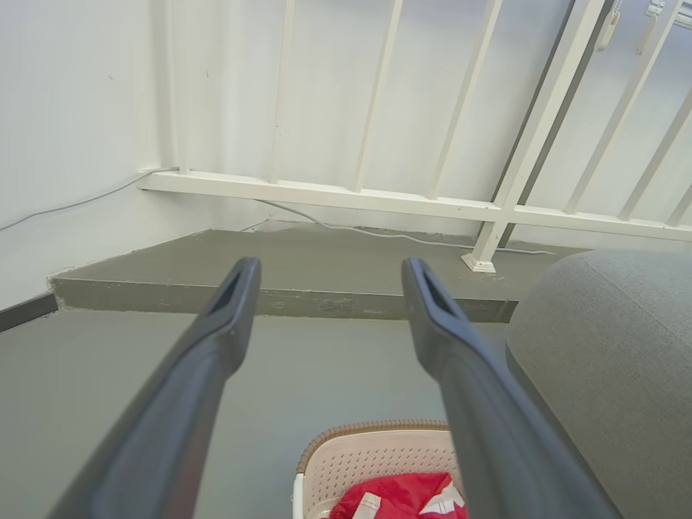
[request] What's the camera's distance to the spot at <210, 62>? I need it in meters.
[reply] 0.697
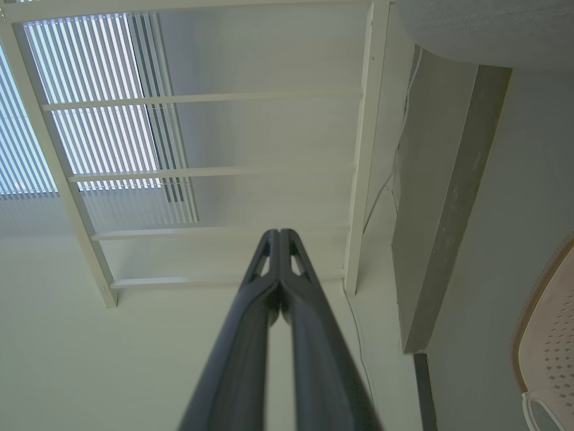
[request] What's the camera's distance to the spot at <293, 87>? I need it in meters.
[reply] 0.906
